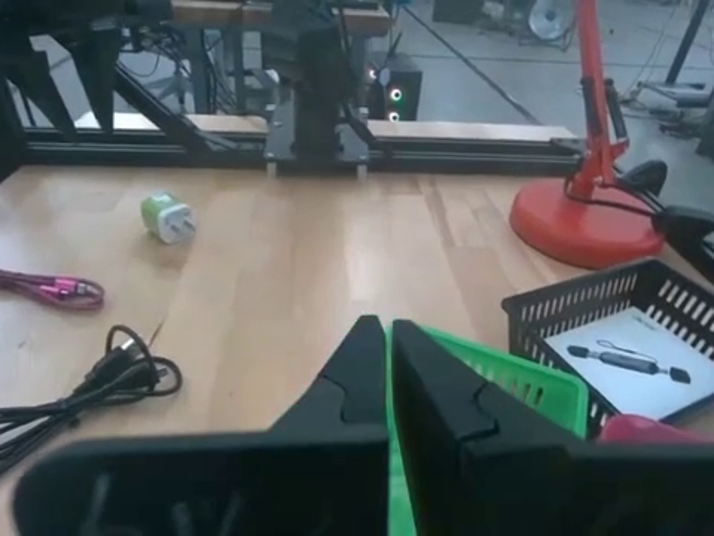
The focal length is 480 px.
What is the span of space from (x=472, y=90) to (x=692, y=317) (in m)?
3.467

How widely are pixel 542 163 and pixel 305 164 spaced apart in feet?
0.996

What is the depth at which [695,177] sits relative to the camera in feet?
9.584

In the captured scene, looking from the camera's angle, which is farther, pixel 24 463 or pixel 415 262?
pixel 415 262

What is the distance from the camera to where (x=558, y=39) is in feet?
13.493

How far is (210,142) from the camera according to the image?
0.579 metres

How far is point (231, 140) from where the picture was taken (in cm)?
59.9

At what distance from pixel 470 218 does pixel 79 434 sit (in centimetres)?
40.4

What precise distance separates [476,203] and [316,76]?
228 millimetres

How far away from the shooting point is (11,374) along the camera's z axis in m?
0.312

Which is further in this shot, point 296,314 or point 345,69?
point 345,69

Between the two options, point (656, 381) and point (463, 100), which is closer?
point (656, 381)

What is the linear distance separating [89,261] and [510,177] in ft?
1.588

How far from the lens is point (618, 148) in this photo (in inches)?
18.42

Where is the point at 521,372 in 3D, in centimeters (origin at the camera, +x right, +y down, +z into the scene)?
(9.2, 5.9, 27.0)

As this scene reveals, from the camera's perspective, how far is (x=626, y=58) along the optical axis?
12.315 ft

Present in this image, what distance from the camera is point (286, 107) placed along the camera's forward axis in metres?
0.619

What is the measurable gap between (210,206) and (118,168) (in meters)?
0.154

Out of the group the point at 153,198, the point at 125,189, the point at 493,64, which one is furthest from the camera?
the point at 493,64

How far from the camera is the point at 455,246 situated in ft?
1.550

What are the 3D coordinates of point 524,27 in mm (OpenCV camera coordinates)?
(1432, -2058, 4092)

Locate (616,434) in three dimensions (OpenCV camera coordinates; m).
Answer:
(0.123, 0.079, 0.228)

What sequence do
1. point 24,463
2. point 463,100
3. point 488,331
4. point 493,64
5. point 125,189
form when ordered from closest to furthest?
point 24,463 → point 488,331 → point 125,189 → point 463,100 → point 493,64
